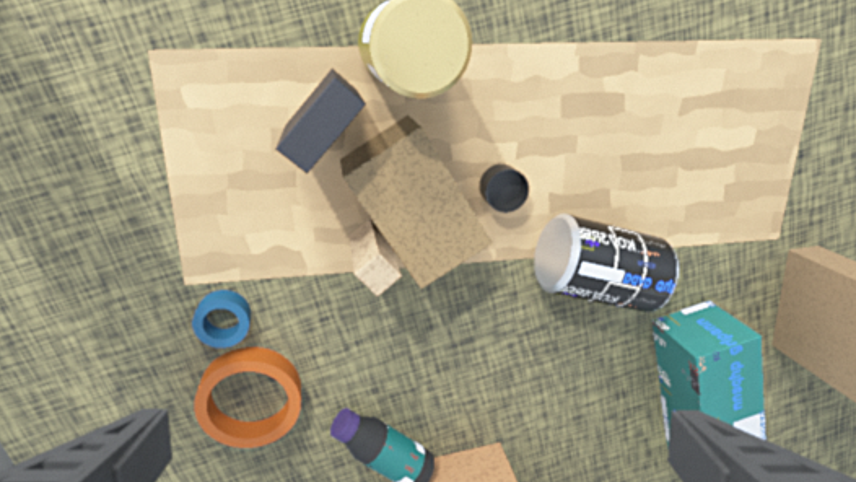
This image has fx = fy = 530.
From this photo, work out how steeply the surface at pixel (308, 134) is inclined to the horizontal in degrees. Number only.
0
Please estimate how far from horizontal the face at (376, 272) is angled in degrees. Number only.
0
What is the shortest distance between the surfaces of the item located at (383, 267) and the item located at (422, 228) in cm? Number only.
0.5
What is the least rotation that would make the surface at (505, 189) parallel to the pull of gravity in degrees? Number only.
90
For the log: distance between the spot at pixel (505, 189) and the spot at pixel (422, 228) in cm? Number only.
11.0
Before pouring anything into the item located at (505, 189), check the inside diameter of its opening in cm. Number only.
3.9
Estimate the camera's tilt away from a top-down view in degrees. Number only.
24
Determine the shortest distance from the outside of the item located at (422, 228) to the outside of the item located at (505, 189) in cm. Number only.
1.8
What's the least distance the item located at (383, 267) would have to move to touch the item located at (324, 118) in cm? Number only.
8.6
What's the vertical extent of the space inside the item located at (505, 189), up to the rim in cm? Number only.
1.9
